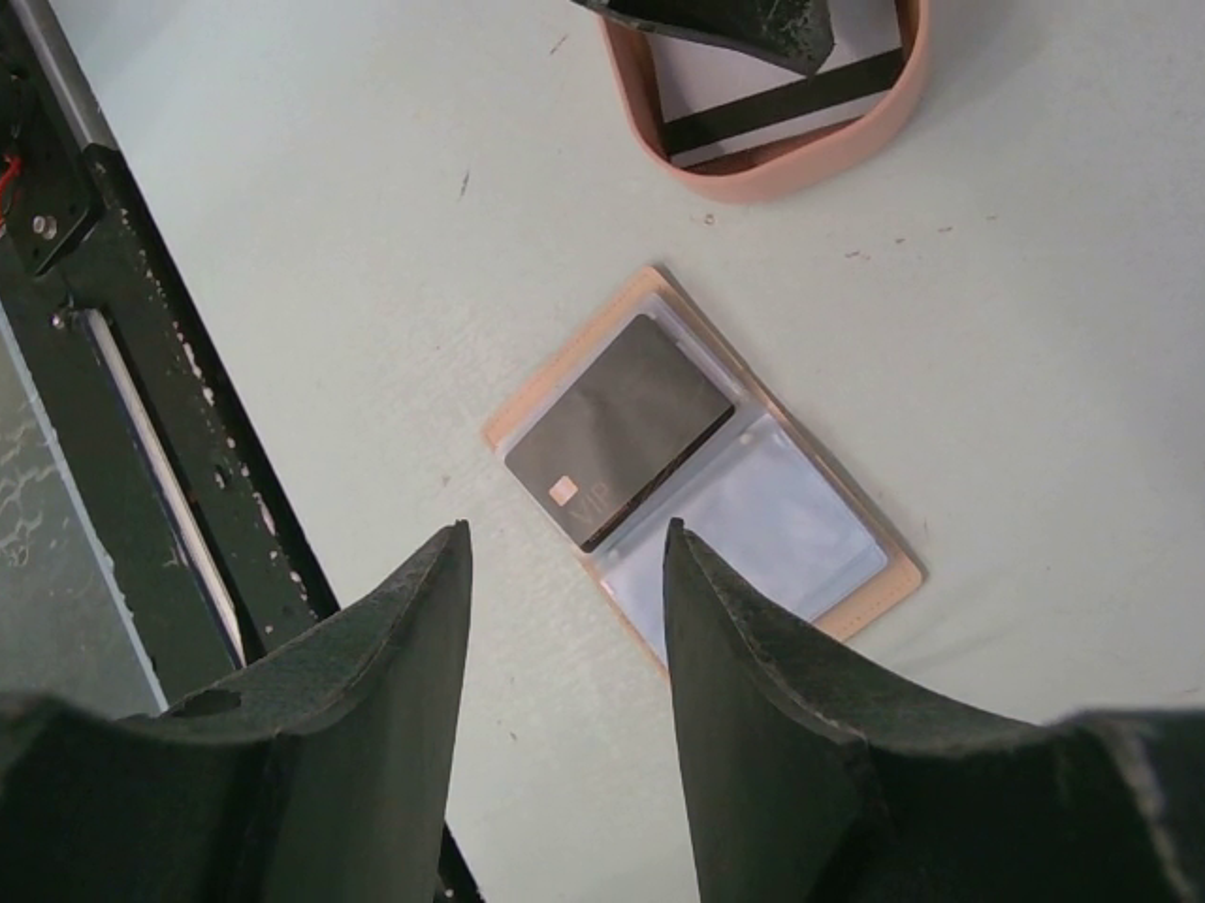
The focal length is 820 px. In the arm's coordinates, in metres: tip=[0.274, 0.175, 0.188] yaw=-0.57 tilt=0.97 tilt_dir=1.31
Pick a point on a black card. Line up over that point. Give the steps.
Black card: pixel (641, 409)
Spot straight below the gripper: (754, 501)
Offset right in the image ≈ -0.043 m
Offset up in the image ≈ 0.035 m
Image right, in the arm's axes = (cos(yaw), sin(yaw)) = (cos(-0.57), sin(-0.57)) = (0.842, -0.540)
Image up, in the arm's axes = (-sin(yaw), cos(yaw)) = (0.540, 0.842)
Move = offset right * image right + offset up * image up = -0.043 * (0.842, -0.540) + 0.035 * (0.540, 0.842) = (-0.017, 0.053) m
Goal = tip + move = (0.274, 0.175) + (-0.017, 0.053) = (0.257, 0.228) m
Length of the move = sqrt((-0.017)^2 + 0.053^2) = 0.056 m
Lined up before moving (within 0.02 m)? 0.056 >= 0.02, so no
